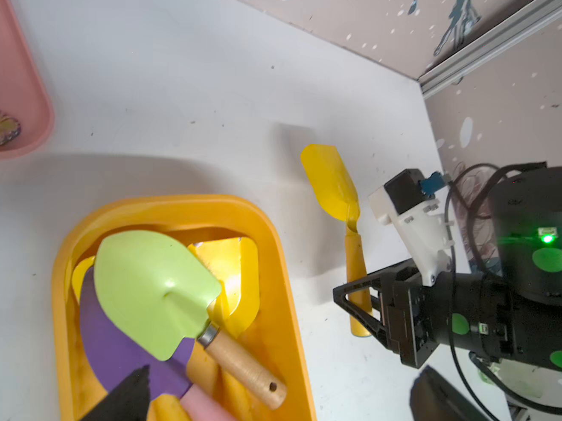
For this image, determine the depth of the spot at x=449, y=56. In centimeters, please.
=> 70.3 cm
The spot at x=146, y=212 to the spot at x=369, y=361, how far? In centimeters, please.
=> 32.7 cm
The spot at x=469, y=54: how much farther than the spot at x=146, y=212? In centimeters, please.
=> 43.9 cm
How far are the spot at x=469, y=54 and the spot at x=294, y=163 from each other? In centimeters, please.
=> 56.2 cm
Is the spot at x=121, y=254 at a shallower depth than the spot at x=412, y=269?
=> Yep
